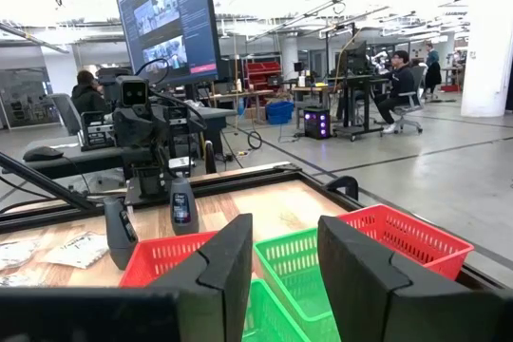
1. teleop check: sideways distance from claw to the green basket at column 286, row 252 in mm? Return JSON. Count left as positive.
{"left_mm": -30}
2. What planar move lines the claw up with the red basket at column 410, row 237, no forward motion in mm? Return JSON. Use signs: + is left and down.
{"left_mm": -208, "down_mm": 183}
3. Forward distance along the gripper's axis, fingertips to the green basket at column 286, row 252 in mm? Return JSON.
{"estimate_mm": 260}
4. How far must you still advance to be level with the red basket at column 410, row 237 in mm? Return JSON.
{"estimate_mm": 282}
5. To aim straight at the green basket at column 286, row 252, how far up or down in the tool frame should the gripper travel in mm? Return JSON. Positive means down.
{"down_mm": 193}
